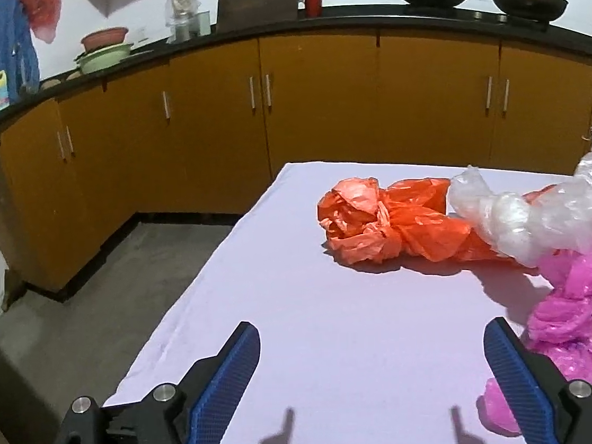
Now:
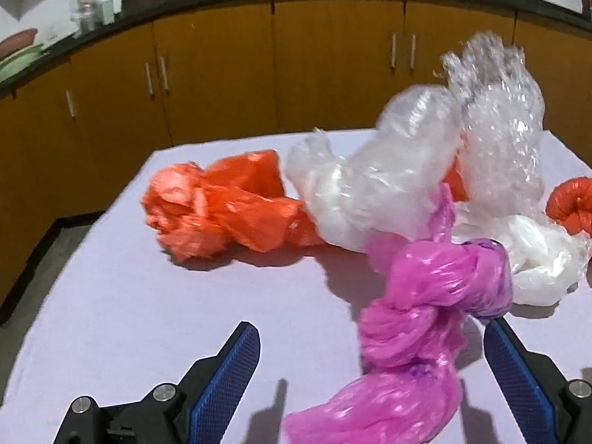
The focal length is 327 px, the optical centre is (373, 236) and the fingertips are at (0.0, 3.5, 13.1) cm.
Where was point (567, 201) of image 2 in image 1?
out of view
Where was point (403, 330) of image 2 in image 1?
[577, 313]
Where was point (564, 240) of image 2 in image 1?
out of view
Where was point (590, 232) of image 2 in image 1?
out of view
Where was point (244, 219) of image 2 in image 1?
[429, 231]
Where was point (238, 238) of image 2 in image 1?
[414, 247]
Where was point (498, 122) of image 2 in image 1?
out of view
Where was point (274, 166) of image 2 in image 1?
[445, 192]
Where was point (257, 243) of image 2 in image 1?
[432, 254]
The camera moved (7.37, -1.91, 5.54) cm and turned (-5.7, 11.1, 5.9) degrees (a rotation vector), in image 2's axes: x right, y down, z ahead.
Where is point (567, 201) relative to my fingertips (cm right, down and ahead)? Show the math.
In image 1: out of view, so can't triangulate
Depth ~ 23.6 cm
Right of the camera ~ 16.1 cm
Down from the camera ~ -2.9 cm
Offset = (right, down, depth) - fingertips = (16.1, -2.9, 23.6) - (0.0, 3.5, 13.1) = (16.1, -6.4, 10.5) cm
Between the fingers? no
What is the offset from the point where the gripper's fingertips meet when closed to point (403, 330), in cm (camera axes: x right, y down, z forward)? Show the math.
In image 1: (577, 313)
Lens distortion: too large to triangulate
Depth ~ 12.0 cm
Right of the camera ~ 1.2 cm
Down from the camera ~ 3.6 cm
Offset = (right, down, depth) - fingertips = (1.2, 3.6, 12.0) - (0.0, 3.5, 13.1) = (1.2, 0.1, -1.1) cm
Between the fingers? yes
